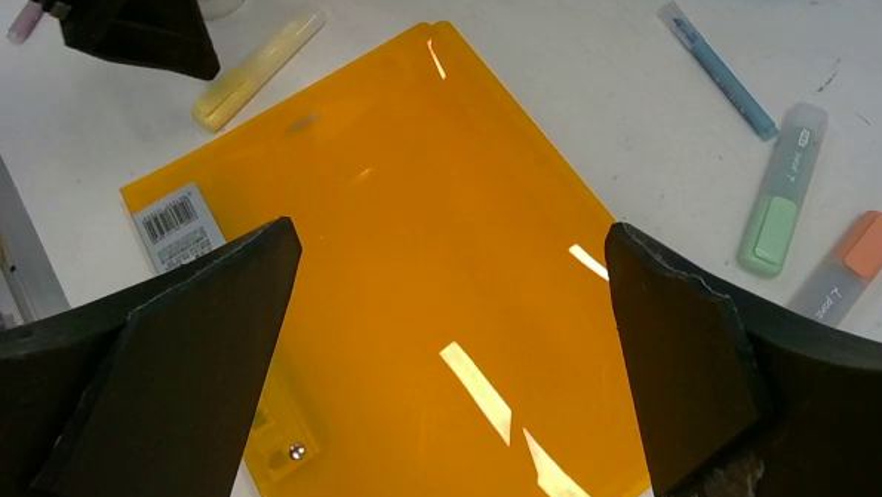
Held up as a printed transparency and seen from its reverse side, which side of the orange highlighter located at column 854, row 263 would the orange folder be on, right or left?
right

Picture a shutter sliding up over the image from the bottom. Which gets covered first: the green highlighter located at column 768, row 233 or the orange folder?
the orange folder

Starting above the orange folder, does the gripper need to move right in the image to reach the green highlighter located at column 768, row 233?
yes

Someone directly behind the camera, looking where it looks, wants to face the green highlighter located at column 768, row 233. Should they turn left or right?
right

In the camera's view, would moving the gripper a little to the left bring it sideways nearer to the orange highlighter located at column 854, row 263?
no

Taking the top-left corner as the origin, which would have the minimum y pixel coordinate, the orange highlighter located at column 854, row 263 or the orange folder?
the orange highlighter

